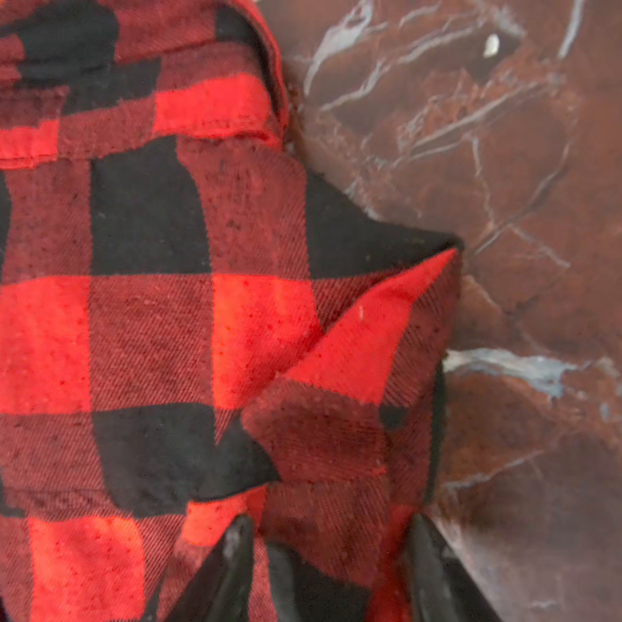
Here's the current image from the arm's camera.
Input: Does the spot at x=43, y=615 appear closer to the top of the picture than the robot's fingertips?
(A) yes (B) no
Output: (B) no
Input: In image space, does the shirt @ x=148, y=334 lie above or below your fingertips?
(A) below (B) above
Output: (B) above
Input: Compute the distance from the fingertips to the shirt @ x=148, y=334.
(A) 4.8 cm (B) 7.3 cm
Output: (B) 7.3 cm
